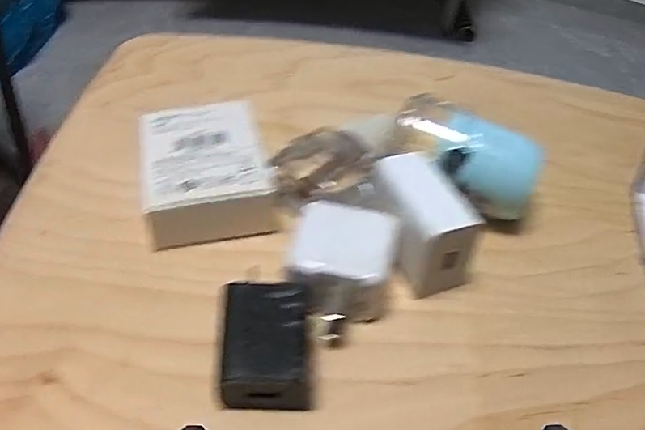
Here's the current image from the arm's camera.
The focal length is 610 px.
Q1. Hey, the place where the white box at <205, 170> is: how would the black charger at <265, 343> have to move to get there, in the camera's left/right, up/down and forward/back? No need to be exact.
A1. 4 cm to the left, 7 cm up, 5 cm forward.

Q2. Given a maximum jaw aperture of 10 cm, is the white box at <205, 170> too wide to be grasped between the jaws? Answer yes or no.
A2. No.

